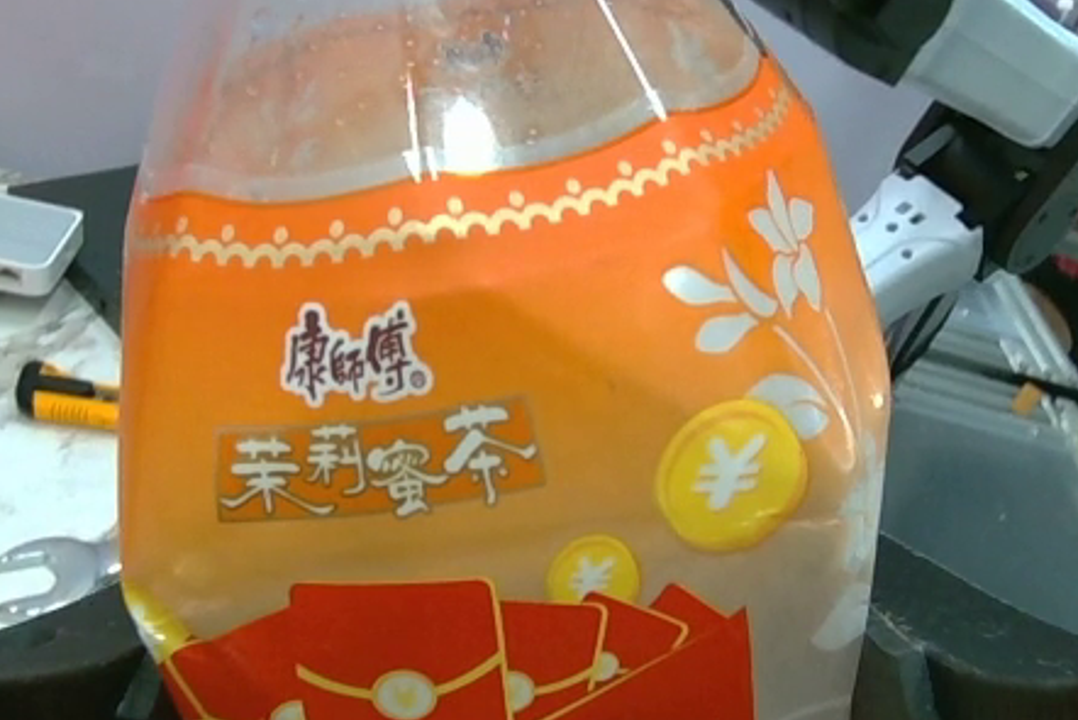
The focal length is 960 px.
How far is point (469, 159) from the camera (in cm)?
6.9
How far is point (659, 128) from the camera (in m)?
0.073
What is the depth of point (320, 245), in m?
0.068
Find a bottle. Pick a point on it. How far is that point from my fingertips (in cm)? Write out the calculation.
Where the fingertips would meet: at (567, 465), depth ≈ 14.9 cm
Bottle: at (508, 381), depth ≈ 6.8 cm
Forward = object depth - fingertip depth = 6.8 - 14.9 = -8.1 cm
Right of the fingertips ≈ 0.0 cm
Down from the fingertips ≈ -1.6 cm
Straight-line distance = √(forward² + right² + down²) = √((-8.1)² + 0.0² + (-1.6)²) = 8.3 cm
